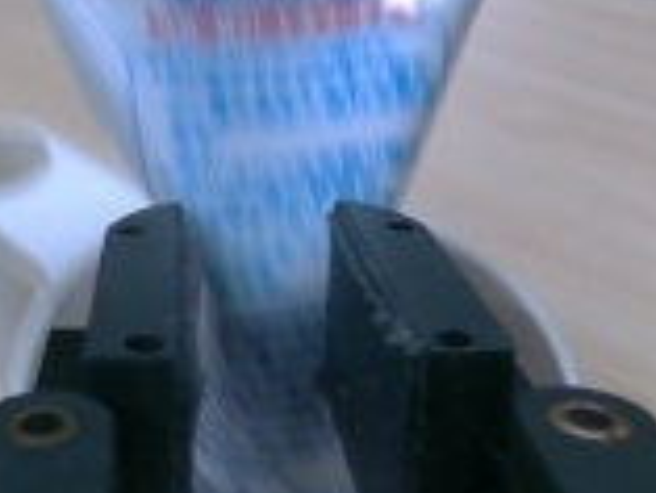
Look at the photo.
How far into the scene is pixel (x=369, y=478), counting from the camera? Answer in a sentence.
The depth of pixel (x=369, y=478) is 0.090 meters.
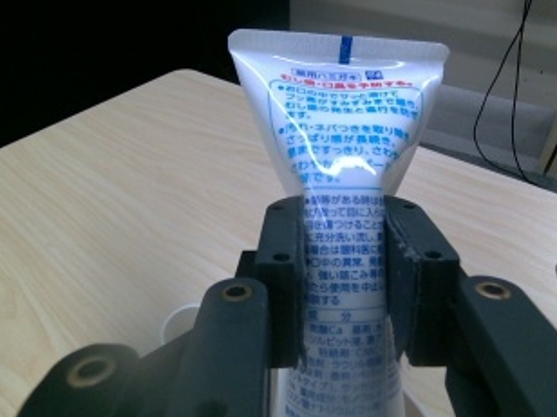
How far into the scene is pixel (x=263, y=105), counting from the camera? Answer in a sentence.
The depth of pixel (x=263, y=105) is 0.109 meters.
